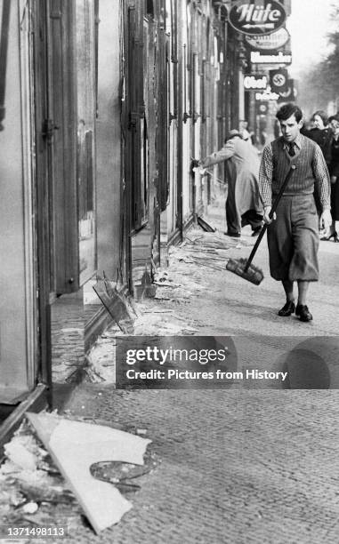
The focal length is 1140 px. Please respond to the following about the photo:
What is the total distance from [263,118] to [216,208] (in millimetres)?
48905

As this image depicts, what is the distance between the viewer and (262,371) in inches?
268

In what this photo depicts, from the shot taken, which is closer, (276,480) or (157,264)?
(276,480)

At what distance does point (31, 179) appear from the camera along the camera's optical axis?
510 centimetres

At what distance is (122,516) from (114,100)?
14.3 feet

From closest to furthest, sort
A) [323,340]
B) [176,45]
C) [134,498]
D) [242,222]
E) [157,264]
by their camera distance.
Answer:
1. [134,498]
2. [323,340]
3. [157,264]
4. [176,45]
5. [242,222]

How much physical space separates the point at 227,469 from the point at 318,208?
14.8ft

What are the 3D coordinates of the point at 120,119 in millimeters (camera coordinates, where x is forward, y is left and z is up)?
(8141, 351, 1094)

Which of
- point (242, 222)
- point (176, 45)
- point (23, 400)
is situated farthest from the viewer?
point (242, 222)

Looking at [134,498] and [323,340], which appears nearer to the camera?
[134,498]

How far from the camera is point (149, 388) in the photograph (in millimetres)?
6312

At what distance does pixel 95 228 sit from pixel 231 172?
10127 mm

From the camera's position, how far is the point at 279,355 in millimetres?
7281

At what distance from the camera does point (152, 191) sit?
9.99 m

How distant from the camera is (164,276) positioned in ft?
34.8

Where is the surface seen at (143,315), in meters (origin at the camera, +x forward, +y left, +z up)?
(8.51, 0.19, -0.32)

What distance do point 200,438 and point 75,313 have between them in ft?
3.63

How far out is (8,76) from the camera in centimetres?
494

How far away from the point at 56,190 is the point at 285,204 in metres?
3.78

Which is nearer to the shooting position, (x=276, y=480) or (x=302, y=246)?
(x=276, y=480)

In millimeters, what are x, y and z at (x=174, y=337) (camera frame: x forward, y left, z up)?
(7742, -36, -446)

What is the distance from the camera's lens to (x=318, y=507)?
171 inches

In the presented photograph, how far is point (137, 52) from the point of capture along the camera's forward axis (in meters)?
8.55
